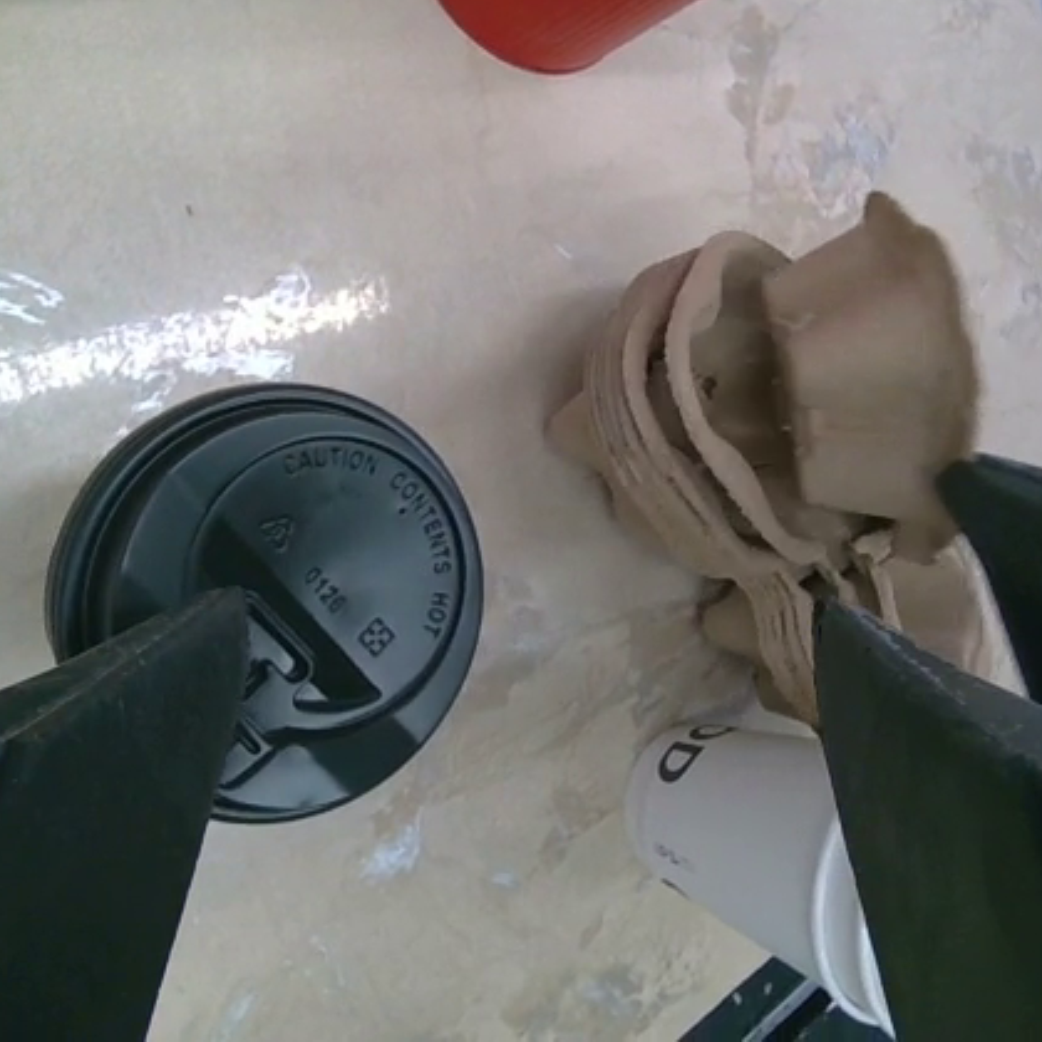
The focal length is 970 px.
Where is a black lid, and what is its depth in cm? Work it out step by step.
Pixel: (291, 494)
Edges: (129, 437), (427, 739)
Size in the image = √((427 - 129)² + (739 - 437)²) = 424 px
True size ≈ 8.6 cm
Distance from the camera = focal length × true size / size in the image = 970 × 8.6 / 424 = 19.7 cm
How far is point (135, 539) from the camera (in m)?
0.17
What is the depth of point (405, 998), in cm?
32.8
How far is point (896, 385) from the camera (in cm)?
29.3
